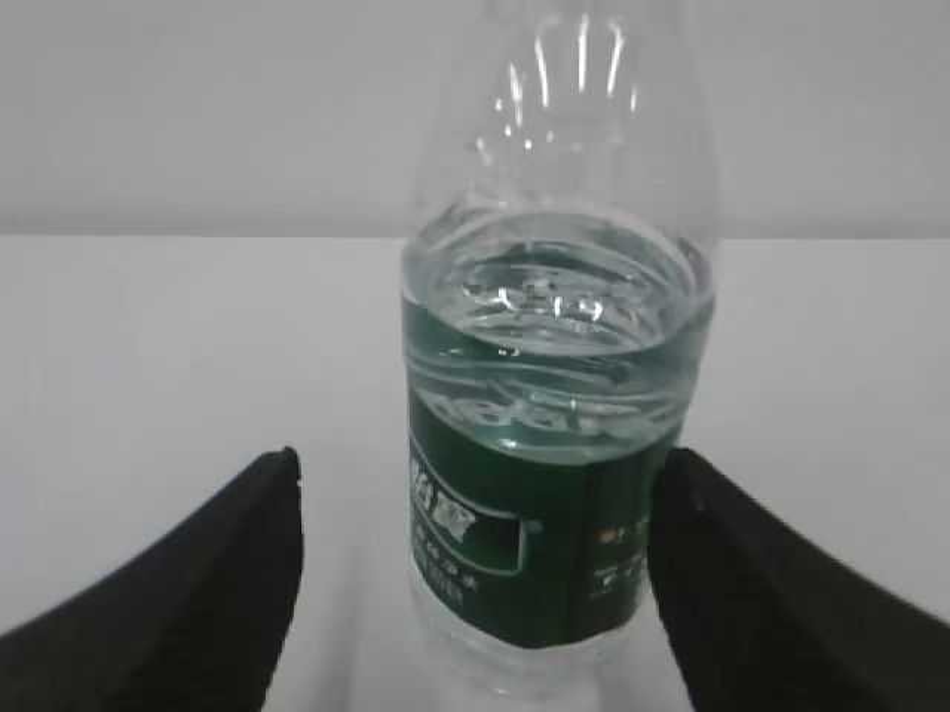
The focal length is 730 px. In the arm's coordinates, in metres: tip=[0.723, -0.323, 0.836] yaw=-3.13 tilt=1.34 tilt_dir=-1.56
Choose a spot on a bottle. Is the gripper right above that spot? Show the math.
Bottle: at (557, 430)
Going straight down, the gripper lands: below the image
Error right in the image ≈ 0.016 m
Error up in the image ≈ 0.010 m
Image right, in the arm's axes = (cos(yaw), sin(yaw)) = (cos(-3.13), sin(-3.13)) = (-1.000, -0.012)
Image up, in the arm's axes = (-sin(yaw), cos(yaw)) = (0.012, -1.000)
Move = error right × image right + error up × image up = 0.016 × (-1.000, -0.012) + 0.010 × (0.012, -1.000) = (-0.016, -0.010) m
New position = tip + move = (0.723, -0.323) + (-0.016, -0.010) = (0.707, -0.333) m
Distance to move = √((-0.016)² + (-0.010)²) = 0.019 m
Lined up (within 0.02 m)? 0.019 < 0.02, so yes
